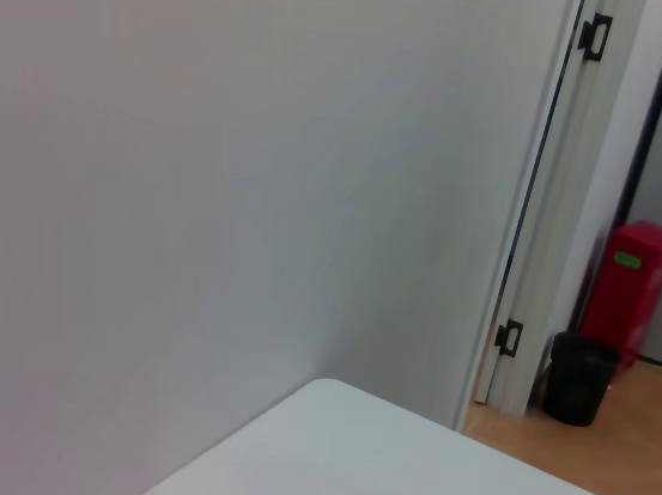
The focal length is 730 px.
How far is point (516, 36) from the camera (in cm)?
108.6
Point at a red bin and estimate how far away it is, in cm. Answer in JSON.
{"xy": [630, 289], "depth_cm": 267.0}
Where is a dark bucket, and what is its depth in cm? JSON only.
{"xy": [579, 377], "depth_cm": 235.4}
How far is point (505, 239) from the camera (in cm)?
142.7
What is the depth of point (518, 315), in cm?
234.3
